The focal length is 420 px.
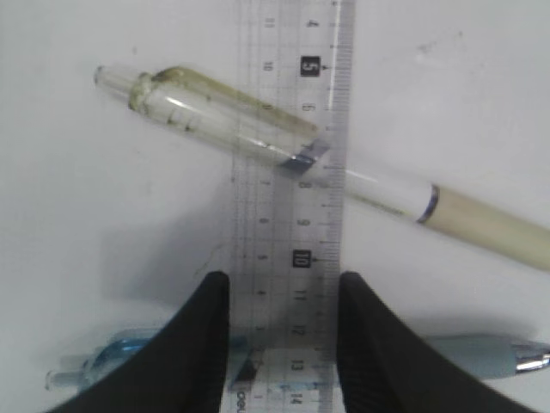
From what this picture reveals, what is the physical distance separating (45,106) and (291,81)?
0.226 ft

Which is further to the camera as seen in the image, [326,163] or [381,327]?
[326,163]

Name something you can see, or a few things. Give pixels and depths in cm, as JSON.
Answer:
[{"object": "blue pen", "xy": [482, 356], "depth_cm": 11.9}, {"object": "cream pen", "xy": [302, 159], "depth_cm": 11.2}]

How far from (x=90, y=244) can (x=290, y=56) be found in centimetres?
7.9

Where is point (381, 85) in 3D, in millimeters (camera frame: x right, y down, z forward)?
(29, -29, 114)

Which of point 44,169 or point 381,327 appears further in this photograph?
point 44,169

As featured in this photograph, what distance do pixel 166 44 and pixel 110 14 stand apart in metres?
0.017

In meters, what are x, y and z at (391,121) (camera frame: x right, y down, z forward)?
(0.031, -0.019, 0.115)

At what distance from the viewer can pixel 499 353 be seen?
119 mm

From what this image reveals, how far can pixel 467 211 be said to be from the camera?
0.110m

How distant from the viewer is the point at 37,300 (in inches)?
5.03

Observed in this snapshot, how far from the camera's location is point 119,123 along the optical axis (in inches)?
4.69

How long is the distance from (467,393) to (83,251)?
105 mm

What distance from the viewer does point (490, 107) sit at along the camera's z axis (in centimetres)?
11.4

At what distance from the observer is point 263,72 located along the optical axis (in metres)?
0.115

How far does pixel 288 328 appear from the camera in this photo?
0.120m

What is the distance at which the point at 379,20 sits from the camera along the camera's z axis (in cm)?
11.2
